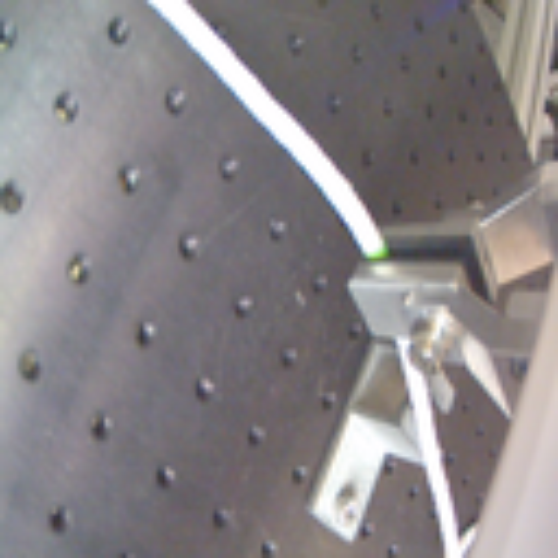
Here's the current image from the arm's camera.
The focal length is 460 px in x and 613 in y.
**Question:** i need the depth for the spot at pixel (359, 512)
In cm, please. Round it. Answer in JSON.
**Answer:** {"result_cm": 19}

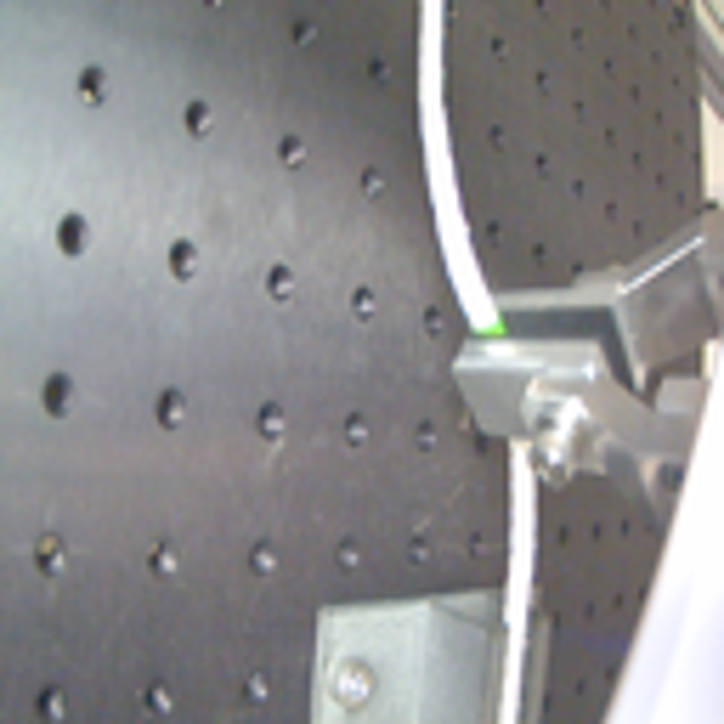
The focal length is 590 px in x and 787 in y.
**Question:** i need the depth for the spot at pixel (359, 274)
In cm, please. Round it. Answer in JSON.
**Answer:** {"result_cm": 16}

